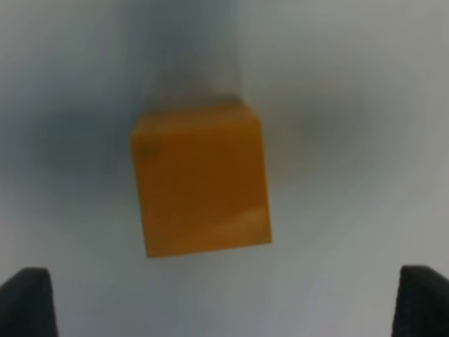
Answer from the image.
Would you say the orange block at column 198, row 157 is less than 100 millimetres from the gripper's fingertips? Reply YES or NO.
YES.
